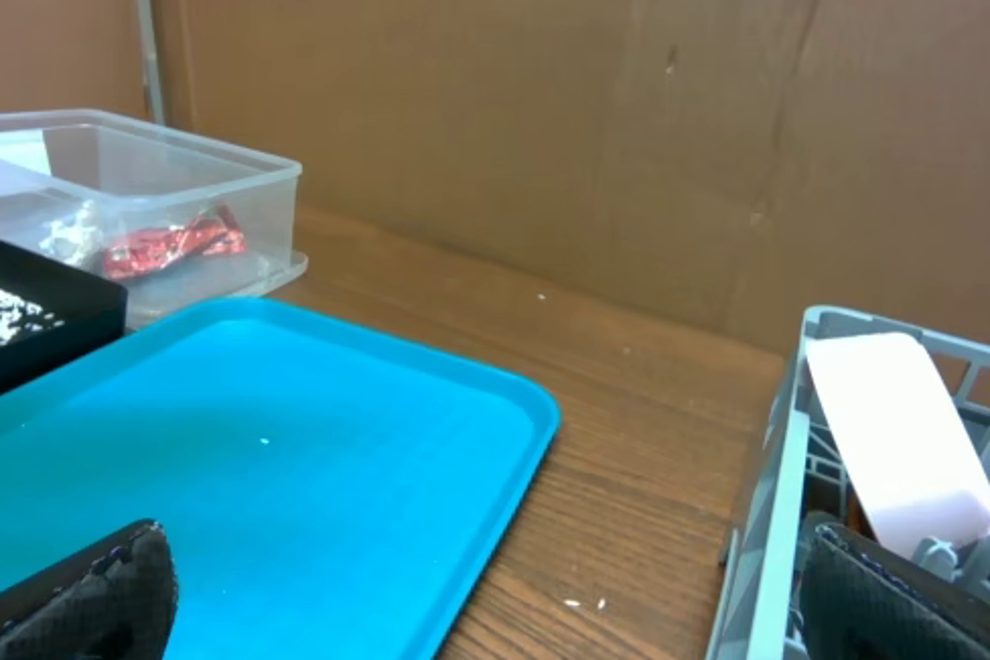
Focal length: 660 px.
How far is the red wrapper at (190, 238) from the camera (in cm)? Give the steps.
Real size ≈ 10.0 cm
Edges: (105, 258), (237, 228)
Size in the image = √((237 - 105)² + (258 - 228)²) = 135 px
Depth = focal length · real size / size in the image = 660 · 10.0 / 135 = 48.9 cm
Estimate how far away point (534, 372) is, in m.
0.517
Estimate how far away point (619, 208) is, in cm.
62.8
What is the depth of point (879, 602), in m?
0.077
